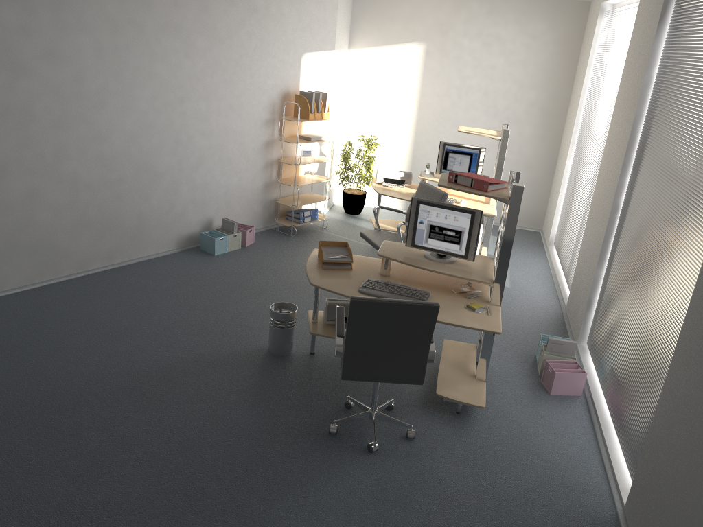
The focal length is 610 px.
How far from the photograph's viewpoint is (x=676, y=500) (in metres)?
2.74

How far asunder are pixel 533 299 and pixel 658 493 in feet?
11.0

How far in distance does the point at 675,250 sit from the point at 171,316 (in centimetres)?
379

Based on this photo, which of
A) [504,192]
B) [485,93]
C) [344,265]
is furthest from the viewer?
[485,93]

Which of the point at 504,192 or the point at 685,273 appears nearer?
the point at 685,273

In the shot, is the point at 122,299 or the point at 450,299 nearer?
the point at 450,299

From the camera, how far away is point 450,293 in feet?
14.0

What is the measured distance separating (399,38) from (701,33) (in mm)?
5005

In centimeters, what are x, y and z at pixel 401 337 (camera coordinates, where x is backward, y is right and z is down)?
(-342, 28, 41)

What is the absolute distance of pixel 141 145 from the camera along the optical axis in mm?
5842

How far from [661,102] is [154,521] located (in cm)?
408

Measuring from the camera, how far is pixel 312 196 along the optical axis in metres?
7.71

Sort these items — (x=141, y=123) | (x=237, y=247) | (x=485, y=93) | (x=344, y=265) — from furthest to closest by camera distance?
(x=485, y=93), (x=237, y=247), (x=141, y=123), (x=344, y=265)

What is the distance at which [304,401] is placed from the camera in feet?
13.6

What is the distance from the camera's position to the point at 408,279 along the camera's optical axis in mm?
4432

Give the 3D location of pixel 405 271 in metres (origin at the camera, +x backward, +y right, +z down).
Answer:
(-4.58, 0.41, 0.06)

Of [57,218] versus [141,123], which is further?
[141,123]

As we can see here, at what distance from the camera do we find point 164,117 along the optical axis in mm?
5955

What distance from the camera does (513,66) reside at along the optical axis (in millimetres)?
7934

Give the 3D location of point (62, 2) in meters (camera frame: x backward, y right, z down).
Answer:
(-4.91, -2.33, -2.11)

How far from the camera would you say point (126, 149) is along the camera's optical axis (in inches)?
226

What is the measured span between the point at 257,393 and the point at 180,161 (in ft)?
9.99

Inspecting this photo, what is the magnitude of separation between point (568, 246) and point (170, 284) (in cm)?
422
